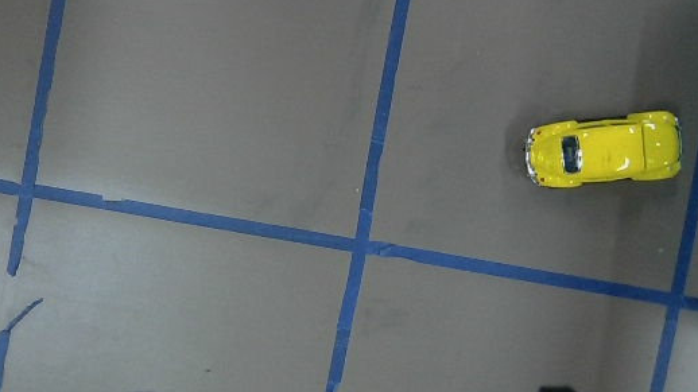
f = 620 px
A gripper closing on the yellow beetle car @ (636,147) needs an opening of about 4 centimeters.
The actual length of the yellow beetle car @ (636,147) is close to 10 centimeters.
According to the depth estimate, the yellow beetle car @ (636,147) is 42 centimeters from the camera.
